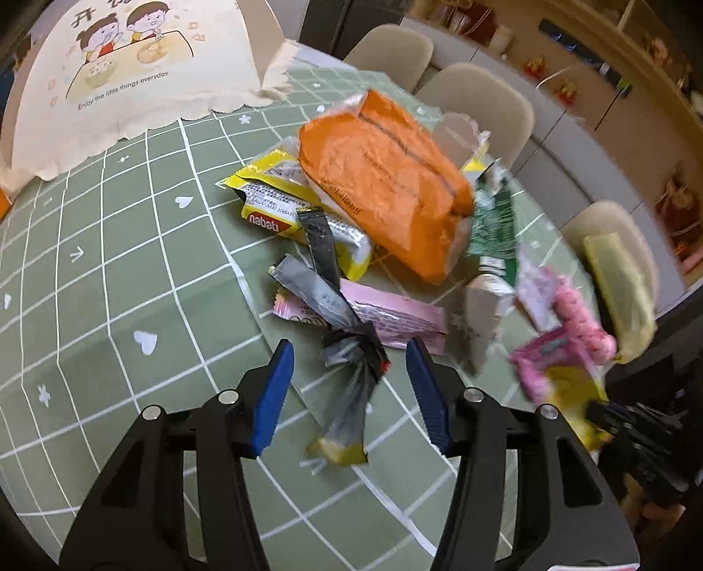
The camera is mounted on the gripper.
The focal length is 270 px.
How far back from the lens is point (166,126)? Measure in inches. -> About 8.0 in from the camera.
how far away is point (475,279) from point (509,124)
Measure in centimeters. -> Around 84.7 cm, point to point.
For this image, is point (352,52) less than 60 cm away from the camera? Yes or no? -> No
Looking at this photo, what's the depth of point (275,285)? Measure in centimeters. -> I'd say 15.9 cm.
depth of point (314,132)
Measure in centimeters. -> It's roughly 15.0 cm from the lens.
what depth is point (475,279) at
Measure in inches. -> Somewhere near 5.3 in.
